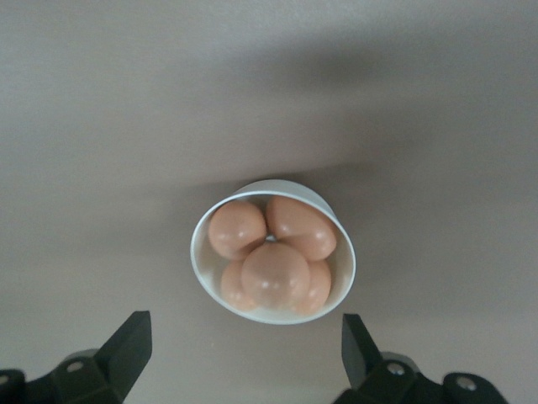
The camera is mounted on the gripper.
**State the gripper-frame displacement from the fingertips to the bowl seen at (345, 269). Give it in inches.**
Right: 2.6 inches / up: 0.1 inches / forward: 3.0 inches

